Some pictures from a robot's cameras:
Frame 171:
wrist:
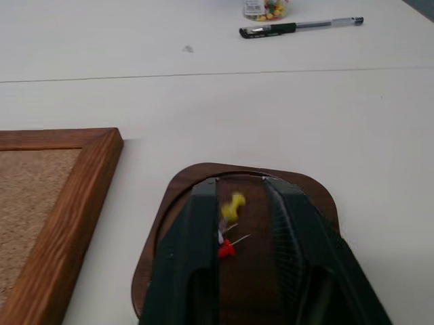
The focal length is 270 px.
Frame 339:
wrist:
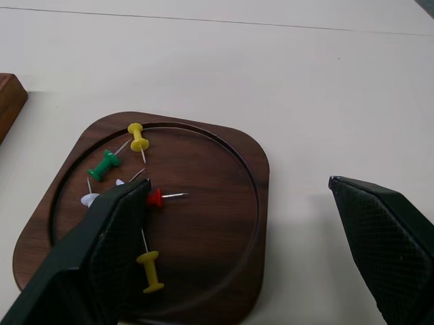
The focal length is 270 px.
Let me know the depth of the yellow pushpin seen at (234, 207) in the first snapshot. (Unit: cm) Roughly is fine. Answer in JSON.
{"estimate_cm": 14}

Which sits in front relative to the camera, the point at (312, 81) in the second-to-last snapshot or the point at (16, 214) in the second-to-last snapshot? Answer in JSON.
{"estimate": "point at (16, 214) in the second-to-last snapshot"}

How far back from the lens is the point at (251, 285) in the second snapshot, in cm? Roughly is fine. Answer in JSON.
{"estimate_cm": 9}

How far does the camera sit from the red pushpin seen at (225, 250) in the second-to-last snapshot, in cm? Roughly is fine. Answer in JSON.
{"estimate_cm": 12}

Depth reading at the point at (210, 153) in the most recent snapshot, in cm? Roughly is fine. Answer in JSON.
{"estimate_cm": 13}

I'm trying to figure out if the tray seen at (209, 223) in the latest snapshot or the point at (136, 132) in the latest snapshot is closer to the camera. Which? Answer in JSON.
{"estimate": "tray seen at (209, 223) in the latest snapshot"}

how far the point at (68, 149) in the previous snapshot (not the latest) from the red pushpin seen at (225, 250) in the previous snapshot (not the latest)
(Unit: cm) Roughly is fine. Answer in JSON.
{"estimate_cm": 12}

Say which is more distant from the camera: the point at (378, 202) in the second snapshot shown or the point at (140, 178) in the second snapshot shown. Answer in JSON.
{"estimate": "point at (140, 178) in the second snapshot shown"}

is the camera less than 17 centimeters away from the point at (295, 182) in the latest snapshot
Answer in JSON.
{"estimate": true}

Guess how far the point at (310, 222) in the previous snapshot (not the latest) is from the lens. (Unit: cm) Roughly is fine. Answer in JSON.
{"estimate_cm": 7}

